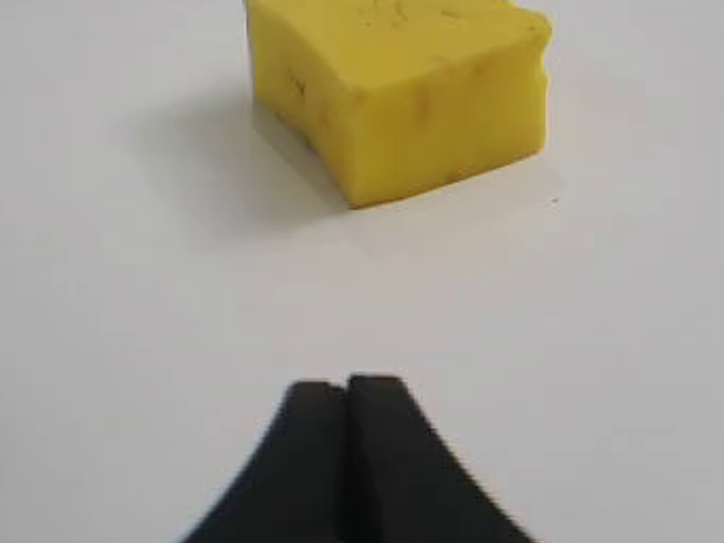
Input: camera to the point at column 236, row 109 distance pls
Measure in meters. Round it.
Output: Somewhere near 0.53 m.
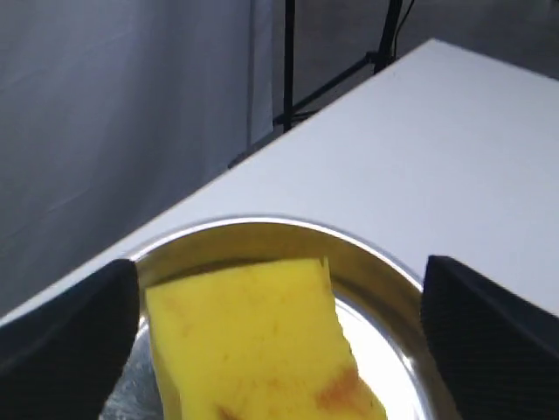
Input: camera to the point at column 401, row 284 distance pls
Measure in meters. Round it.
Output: Somewhere near 0.28 m.
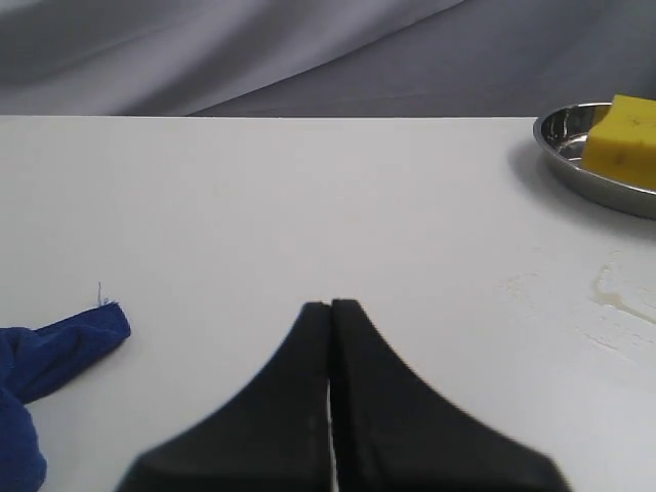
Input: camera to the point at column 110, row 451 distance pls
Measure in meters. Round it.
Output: Somewhere near 0.28 m.
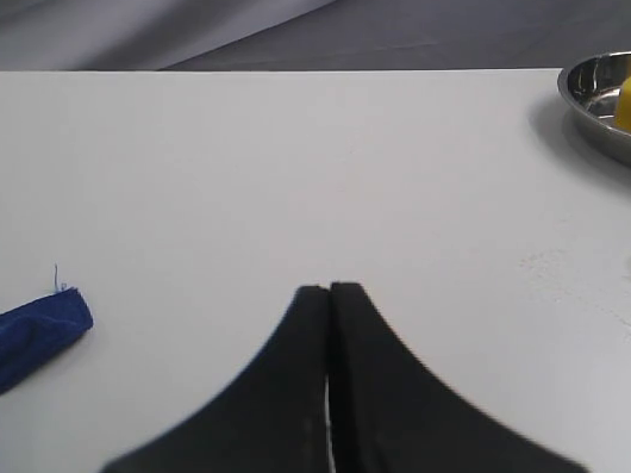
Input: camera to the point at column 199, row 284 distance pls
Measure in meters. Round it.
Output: Somewhere near 0.39 m.
